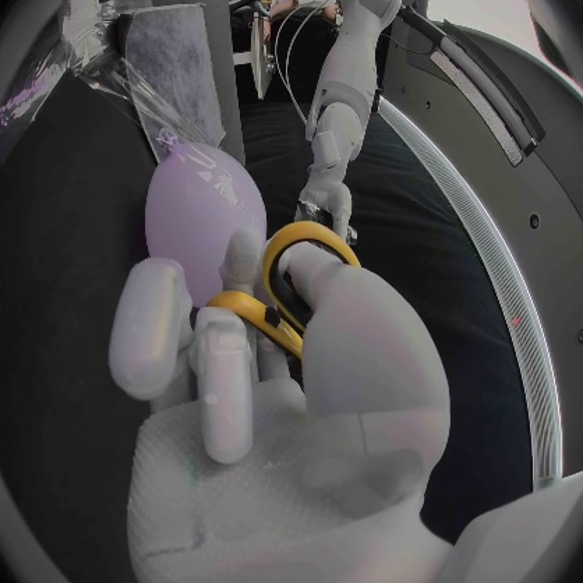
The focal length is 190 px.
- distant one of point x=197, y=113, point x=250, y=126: Point x=250, y=126
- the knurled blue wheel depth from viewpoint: Not found
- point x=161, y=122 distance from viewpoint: 19.2 centimetres
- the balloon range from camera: 16.5 centimetres
